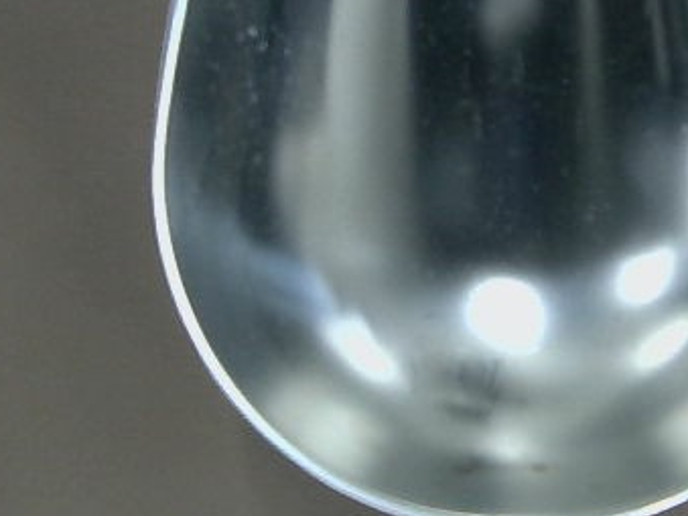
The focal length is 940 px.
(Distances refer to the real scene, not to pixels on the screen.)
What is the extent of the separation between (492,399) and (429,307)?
0.054ft

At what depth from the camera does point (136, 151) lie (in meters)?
0.181

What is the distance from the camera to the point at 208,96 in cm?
13.8

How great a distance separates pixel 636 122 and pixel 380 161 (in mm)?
40

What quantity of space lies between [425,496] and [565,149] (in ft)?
0.183

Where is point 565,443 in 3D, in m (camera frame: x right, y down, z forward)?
(0.030, 0.025, 0.129)

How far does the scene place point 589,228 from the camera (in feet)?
0.464

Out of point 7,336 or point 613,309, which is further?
point 7,336

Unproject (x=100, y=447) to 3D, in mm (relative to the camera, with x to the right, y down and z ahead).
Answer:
(-47, 37, 191)

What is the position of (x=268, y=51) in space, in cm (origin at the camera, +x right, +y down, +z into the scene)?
(-1.1, -3.1, 14.0)

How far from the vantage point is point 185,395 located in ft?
0.618

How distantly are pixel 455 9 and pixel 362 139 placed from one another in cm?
2.5

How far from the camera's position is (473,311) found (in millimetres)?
139

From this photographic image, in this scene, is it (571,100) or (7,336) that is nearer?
(571,100)

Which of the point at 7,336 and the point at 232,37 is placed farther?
the point at 7,336

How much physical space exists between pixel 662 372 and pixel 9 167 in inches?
4.86

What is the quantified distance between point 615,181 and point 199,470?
0.330 feet

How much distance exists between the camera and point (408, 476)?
127 millimetres

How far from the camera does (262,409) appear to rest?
136 mm

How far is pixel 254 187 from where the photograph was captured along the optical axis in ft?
0.462

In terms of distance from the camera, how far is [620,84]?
140 millimetres
